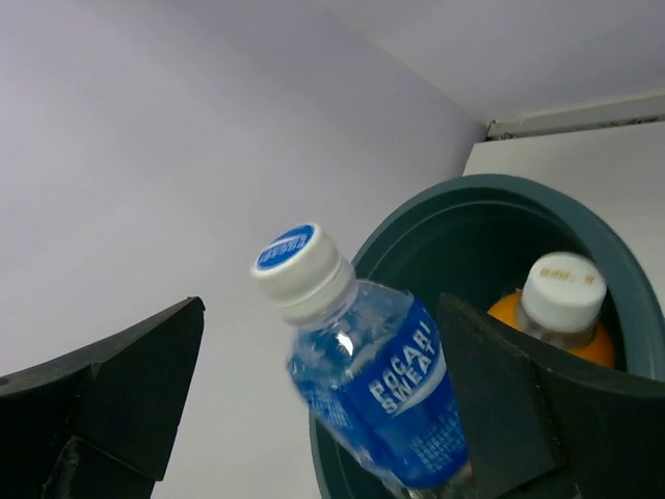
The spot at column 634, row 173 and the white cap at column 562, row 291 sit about 34 centimetres from each other.
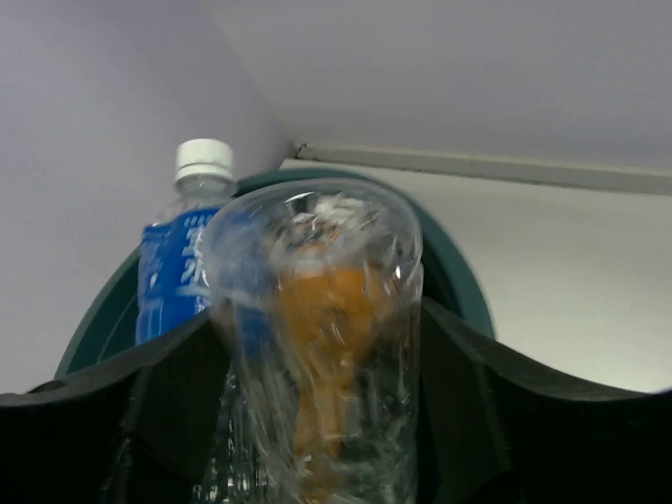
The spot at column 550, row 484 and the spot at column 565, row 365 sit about 34 centimetres from each other.
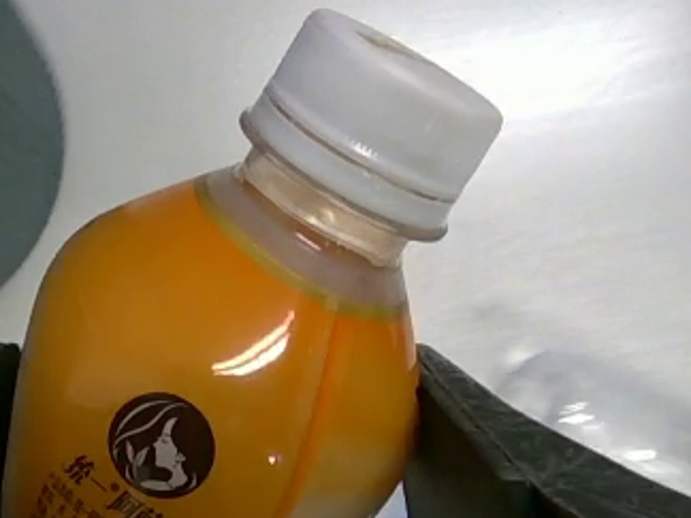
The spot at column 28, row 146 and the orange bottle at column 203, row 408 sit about 21 centimetres from each other.
